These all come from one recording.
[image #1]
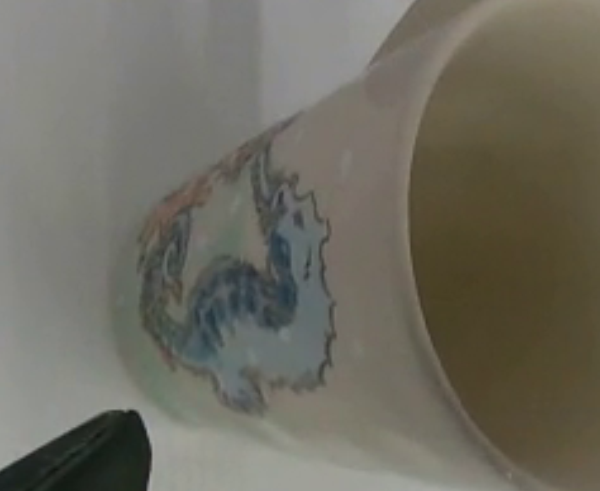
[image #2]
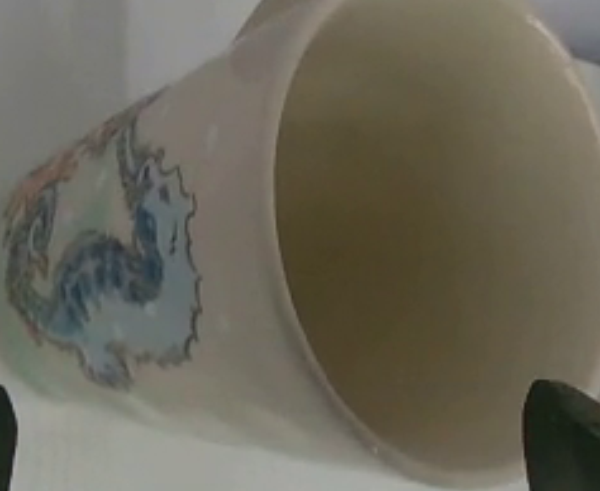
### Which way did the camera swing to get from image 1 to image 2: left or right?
right

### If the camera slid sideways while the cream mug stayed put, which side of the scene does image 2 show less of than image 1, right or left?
left

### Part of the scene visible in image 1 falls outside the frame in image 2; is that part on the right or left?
left

